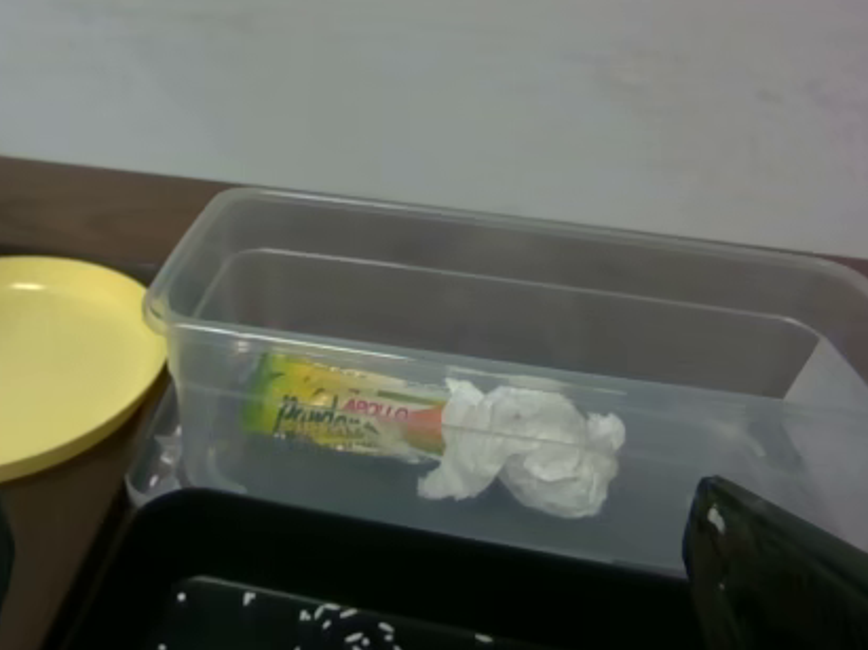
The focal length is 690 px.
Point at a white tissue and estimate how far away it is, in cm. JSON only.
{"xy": [520, 440], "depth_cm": 26.0}
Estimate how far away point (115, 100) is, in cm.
60.1
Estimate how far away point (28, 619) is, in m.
0.249
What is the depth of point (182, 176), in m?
0.628
